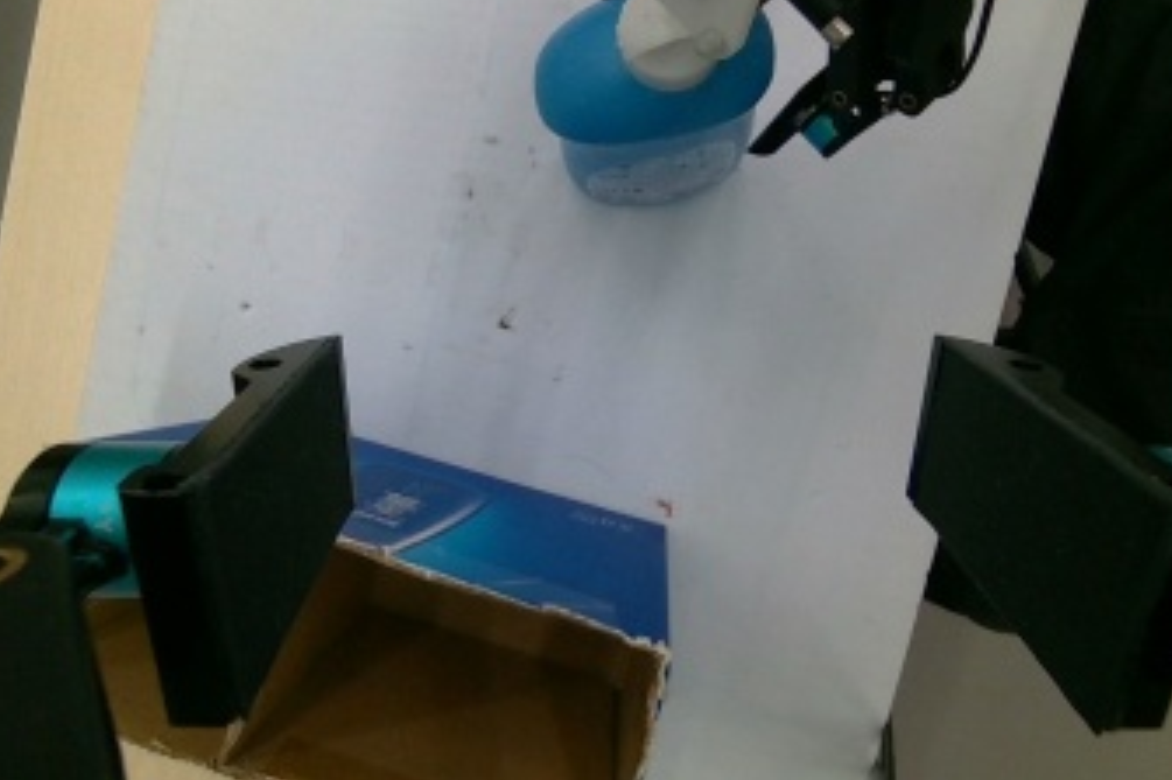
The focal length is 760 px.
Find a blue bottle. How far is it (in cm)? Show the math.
Position in the image: (652, 141)
Edge pixels: (537, 86), (751, 119)
Span in pixels = √((751 - 537)² + (119 - 86)²) = 217 px
Physical span ≈ 7.7 cm
Distance = focal length × physical span / span in pixels = 760 × 7.7 / 217 = 27.0 cm
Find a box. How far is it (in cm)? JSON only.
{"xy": [470, 666], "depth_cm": 40.5}
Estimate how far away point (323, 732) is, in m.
0.320
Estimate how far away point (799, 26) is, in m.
0.405
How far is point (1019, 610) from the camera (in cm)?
8.5
